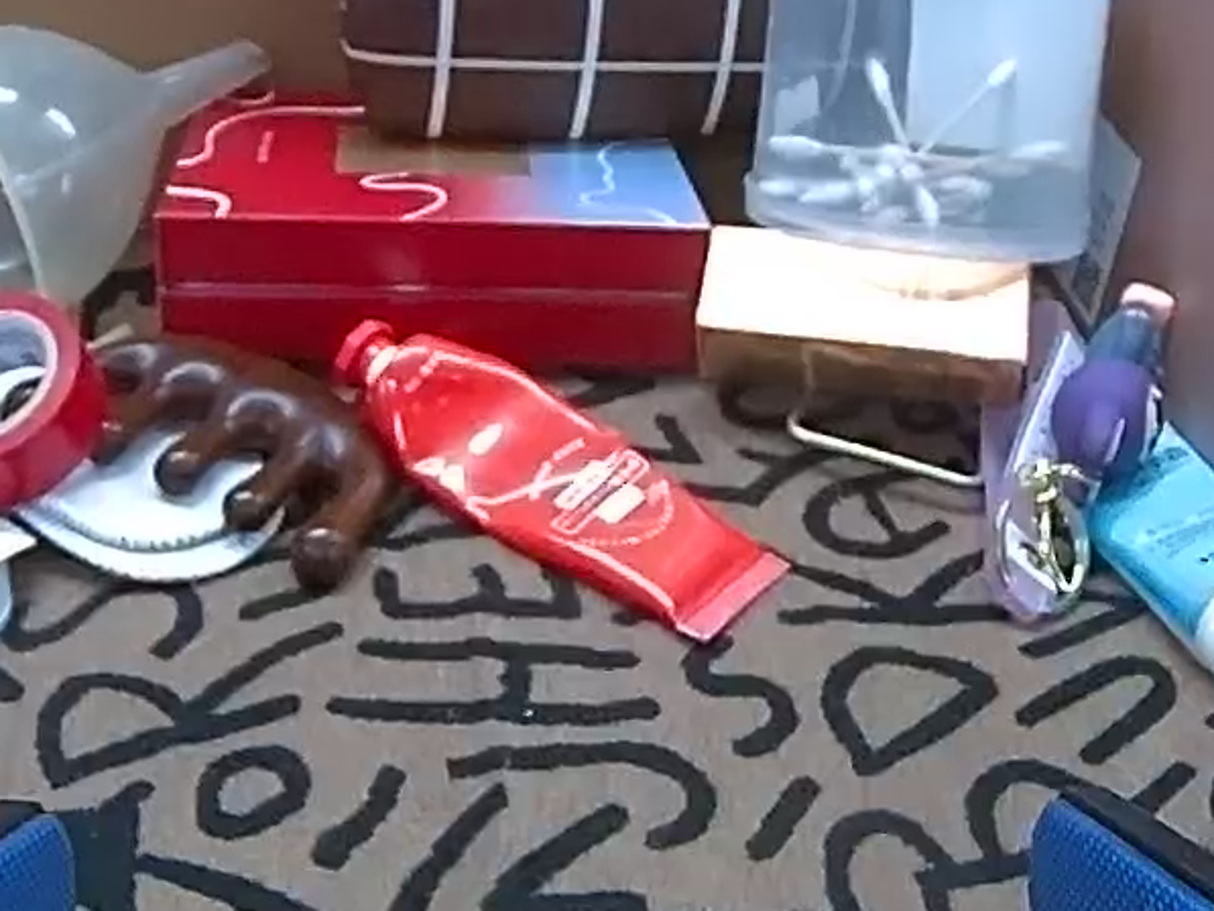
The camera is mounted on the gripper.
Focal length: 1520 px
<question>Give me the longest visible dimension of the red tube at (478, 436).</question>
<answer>approx. 115 mm</answer>
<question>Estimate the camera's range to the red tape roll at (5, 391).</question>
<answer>approx. 340 mm</answer>
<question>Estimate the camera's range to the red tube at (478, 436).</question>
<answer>approx. 355 mm</answer>
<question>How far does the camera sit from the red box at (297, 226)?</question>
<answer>approx. 372 mm</answer>
